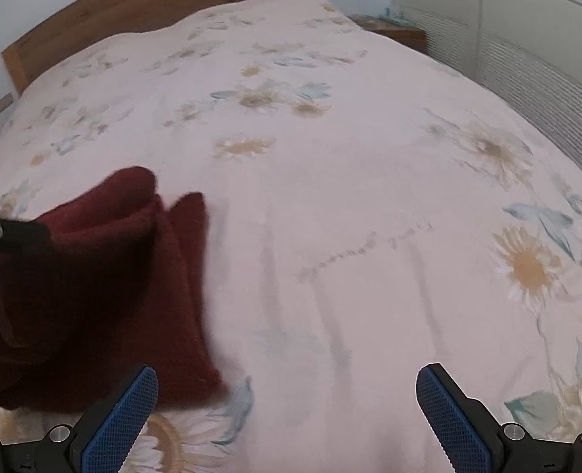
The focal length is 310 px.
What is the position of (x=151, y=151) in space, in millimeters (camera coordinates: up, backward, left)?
(134, -426, 210)

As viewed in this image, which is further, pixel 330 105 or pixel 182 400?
pixel 330 105

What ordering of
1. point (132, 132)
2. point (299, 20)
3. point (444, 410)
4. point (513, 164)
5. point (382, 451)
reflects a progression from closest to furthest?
1. point (444, 410)
2. point (382, 451)
3. point (513, 164)
4. point (132, 132)
5. point (299, 20)

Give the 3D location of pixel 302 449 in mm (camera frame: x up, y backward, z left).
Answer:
(-131, -160, -7)

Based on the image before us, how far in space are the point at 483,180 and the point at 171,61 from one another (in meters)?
0.964

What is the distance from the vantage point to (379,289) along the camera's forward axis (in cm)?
23.1

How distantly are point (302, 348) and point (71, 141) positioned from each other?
0.702 metres

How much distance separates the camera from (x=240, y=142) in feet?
1.291

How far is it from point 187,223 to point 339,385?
0.192 m

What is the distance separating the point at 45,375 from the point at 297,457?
21.7 centimetres

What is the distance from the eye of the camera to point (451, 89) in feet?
1.575

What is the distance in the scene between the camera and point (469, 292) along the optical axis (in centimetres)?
21.9

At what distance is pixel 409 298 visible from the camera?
0.731ft

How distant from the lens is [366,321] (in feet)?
0.705

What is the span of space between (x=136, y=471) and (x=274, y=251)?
0.694ft

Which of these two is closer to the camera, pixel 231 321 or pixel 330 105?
pixel 231 321

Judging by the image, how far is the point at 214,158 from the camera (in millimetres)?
378

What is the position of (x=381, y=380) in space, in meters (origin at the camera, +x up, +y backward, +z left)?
(-0.094, -0.184, -0.061)

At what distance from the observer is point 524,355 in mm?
175

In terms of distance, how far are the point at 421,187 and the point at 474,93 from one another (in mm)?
361

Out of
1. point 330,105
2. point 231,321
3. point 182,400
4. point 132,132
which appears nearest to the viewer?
point 182,400

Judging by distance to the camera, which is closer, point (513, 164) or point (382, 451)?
point (382, 451)

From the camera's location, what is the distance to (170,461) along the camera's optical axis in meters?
0.158
